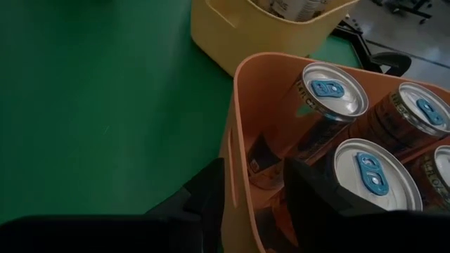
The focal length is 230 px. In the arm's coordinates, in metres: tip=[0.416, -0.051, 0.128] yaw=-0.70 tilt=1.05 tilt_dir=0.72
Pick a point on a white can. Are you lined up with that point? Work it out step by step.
White can: at (286, 11)
Spot straight below the gripper: (237, 183)
Error right in the image ≈ 0.068 m
Error up in the image ≈ 0.234 m
Image right, in the arm's axes = (cos(yaw), sin(yaw)) = (cos(-0.70), sin(-0.70)) = (0.765, -0.644)
Image up, in the arm's axes = (-sin(yaw), cos(yaw)) = (0.644, 0.765)
Move = error right · image right + error up · image up = 0.068 · (0.765, -0.644) + 0.234 · (0.644, 0.765) = (0.203, 0.135) m
Goal = tip + move = (0.416, -0.051) + (0.203, 0.135) = (0.619, 0.084) m
Distance to move = √(0.203² + 0.135²) = 0.244 m
Lined up (within 0.02 m)? 0.244 ≥ 0.02, so no
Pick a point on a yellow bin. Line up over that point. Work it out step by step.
Yellow bin: at (236, 31)
Spot straight below the gripper: (237, 183)
Error right in the image ≈ 0.011 m
Error up in the image ≈ 0.207 m
Image right, in the arm's axes = (cos(yaw), sin(yaw)) = (cos(-0.70), sin(-0.70)) = (0.765, -0.644)
Image up, in the arm's axes = (-sin(yaw), cos(yaw)) = (0.644, 0.765)
Move = error right · image right + error up · image up = 0.011 · (0.765, -0.644) + 0.207 · (0.644, 0.765) = (0.142, 0.151) m
Goal = tip + move = (0.416, -0.051) + (0.142, 0.151) = (0.558, 0.100) m
Distance to move = √(0.142² + 0.151²) = 0.207 m
Already lined up (within 0.02 m)? 0.207 ≥ 0.02, so no
